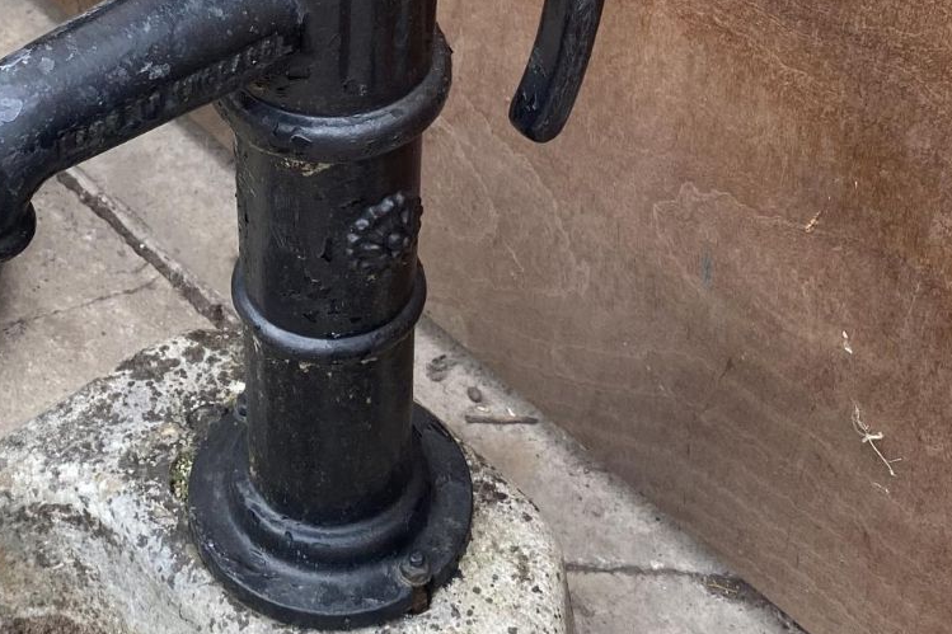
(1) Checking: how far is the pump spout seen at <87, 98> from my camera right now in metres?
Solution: 1.02 m
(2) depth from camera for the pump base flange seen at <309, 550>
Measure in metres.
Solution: 1.26 m
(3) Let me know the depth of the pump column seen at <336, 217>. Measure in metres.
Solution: 1.16 m
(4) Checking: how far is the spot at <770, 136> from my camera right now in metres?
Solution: 1.33 m
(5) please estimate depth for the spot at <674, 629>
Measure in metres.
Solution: 1.47 m
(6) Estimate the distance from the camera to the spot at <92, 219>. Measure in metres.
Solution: 1.77 m
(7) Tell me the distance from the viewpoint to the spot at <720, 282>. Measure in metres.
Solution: 1.41 m
